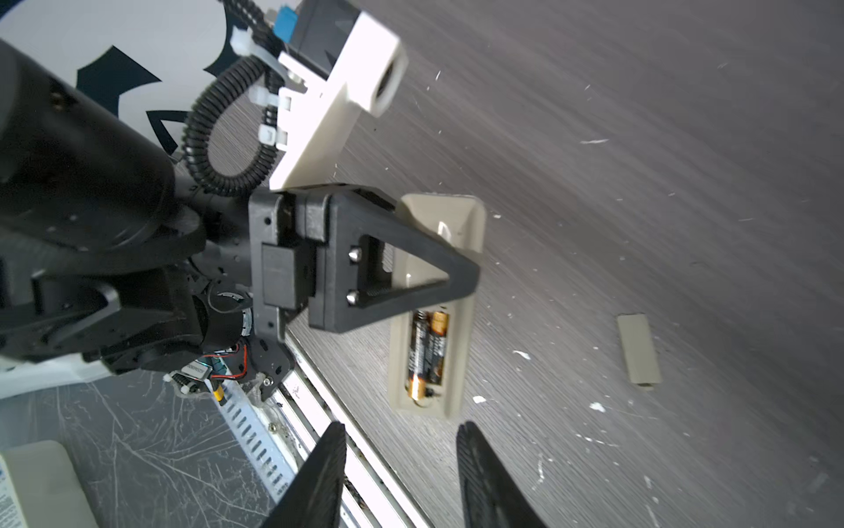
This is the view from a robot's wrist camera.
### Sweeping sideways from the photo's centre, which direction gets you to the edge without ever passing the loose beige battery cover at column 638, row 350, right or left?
left

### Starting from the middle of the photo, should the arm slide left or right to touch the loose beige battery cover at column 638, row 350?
right

